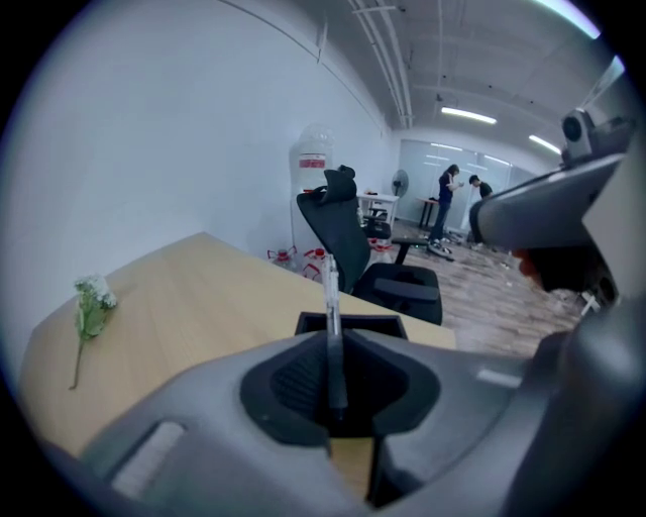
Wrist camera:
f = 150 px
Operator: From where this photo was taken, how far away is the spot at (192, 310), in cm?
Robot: 24.2 centimeters
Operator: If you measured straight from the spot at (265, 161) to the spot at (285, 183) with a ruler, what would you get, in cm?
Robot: 22.6 centimeters
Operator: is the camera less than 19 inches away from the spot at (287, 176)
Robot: No
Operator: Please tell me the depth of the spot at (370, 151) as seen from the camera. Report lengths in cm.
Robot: 241.8 centimeters
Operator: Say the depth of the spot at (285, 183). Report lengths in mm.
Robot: 1041 millimeters
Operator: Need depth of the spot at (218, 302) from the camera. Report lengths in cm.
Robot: 27.4 centimeters
